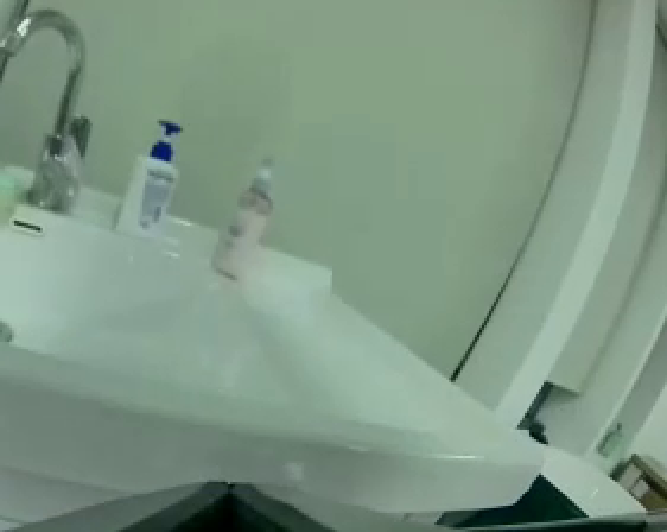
measured depth of the pale wall at <409, 17> (millimeters)	856
the spot at <454, 395> compared to the spot at <464, 219>, nearer	spot at <454, 395>
the spot at <86, 236> or the spot at <509, 404> in front	spot at <86, 236>
the spot at <371, 442> depth value (millimeters)	178
camera depth of the spot at <43, 217> (millimeters)	371
the spot at <8, 62> depth from viewpoint (millimeters)	477
estimated 3D distance, the pale wall at <409, 17> to the spot at <464, 219> (millimeters)	565
point-to-point distance the spot at <43, 217>–the spot at <8, 62> (millimeters)	440
